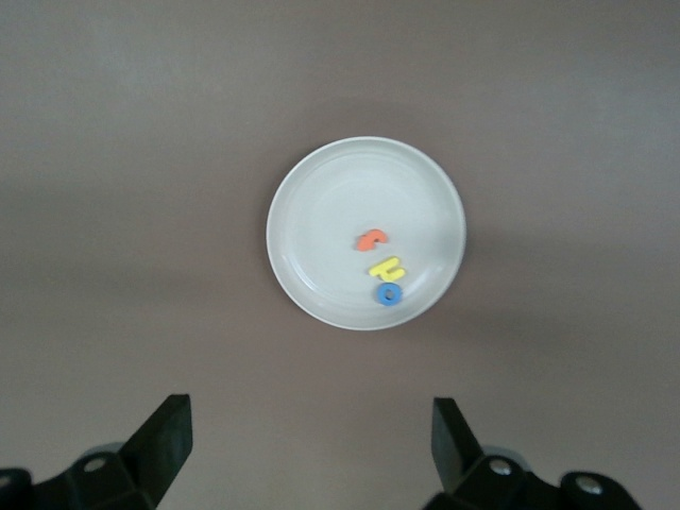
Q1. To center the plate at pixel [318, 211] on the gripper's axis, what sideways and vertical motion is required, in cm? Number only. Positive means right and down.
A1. (-1.2, -7.5)

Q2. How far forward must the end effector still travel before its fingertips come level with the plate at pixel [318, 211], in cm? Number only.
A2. 26.9

